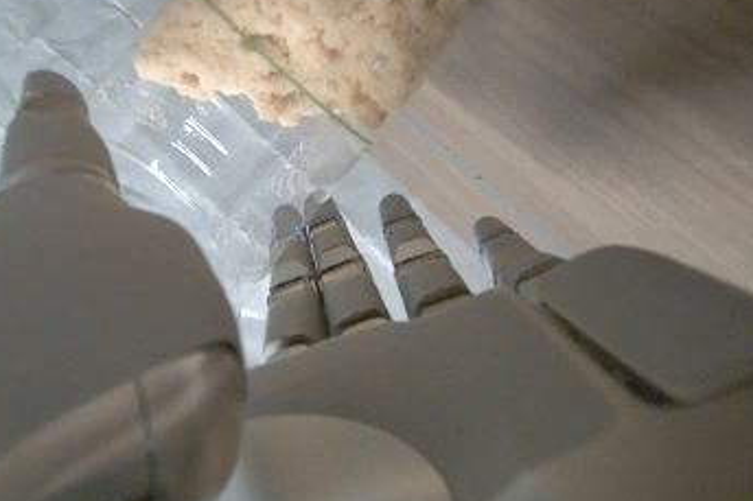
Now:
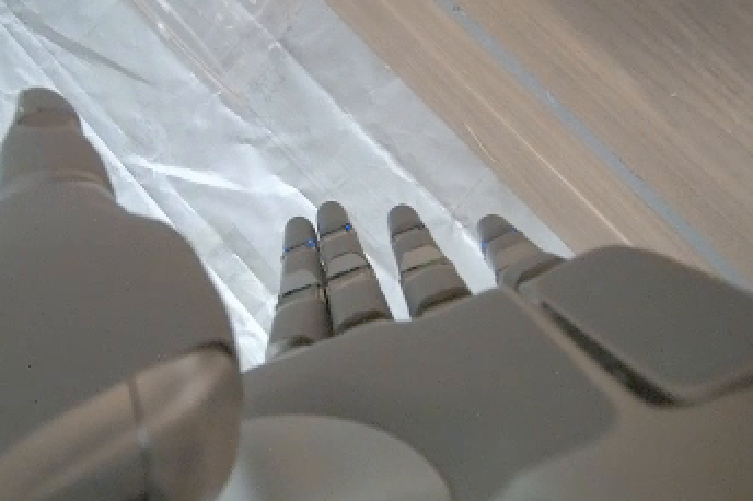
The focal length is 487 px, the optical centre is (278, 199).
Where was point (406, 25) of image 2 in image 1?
[423, 168]
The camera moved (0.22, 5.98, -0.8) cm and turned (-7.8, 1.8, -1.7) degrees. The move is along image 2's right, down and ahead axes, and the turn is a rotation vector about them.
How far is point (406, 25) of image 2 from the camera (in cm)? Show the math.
Same point in image 1: (423, 168)
Lens distortion: small, but non-square pixels can throw off triangulation
Depth ≈ 41.1 cm
